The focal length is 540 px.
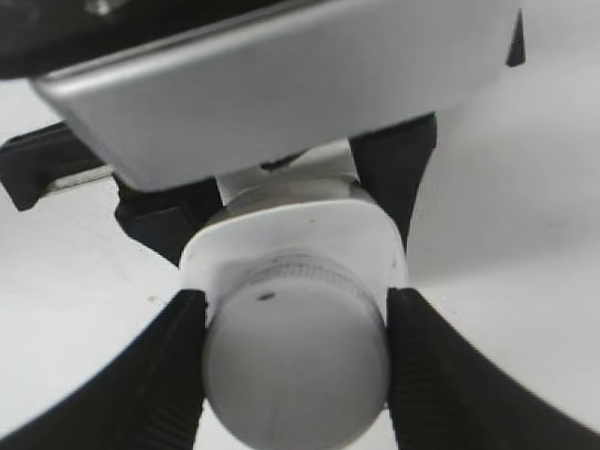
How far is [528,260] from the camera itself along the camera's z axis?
22.3 cm

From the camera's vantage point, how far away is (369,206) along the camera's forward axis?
5.06 inches

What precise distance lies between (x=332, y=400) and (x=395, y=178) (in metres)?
0.077

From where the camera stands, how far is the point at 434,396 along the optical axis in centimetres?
8.5

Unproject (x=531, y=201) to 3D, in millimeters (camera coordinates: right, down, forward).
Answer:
(94, -10, 219)

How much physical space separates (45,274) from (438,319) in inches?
7.42

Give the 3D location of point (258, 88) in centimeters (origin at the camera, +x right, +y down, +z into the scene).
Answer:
(-0.6, -1.9, 7.3)

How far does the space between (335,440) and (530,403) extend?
0.043 meters

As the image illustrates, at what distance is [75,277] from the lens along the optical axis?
0.232 metres

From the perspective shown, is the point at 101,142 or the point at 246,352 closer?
the point at 101,142

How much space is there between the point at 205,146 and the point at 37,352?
201mm

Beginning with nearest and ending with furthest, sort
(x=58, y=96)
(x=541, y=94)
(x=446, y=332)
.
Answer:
(x=58, y=96) → (x=446, y=332) → (x=541, y=94)

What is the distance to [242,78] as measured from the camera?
7.2cm

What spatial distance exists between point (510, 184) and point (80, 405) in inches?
7.41

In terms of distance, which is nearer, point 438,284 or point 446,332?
point 446,332

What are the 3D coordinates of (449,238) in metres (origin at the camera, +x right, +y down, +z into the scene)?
(0.062, 0.006, 0.224)

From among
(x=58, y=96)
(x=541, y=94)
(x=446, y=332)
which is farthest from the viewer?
(x=541, y=94)

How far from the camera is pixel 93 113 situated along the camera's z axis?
2.84 inches

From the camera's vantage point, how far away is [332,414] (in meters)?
0.105

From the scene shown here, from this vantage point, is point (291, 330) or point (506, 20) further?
point (291, 330)

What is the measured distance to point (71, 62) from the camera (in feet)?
0.226

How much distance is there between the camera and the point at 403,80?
0.078 metres
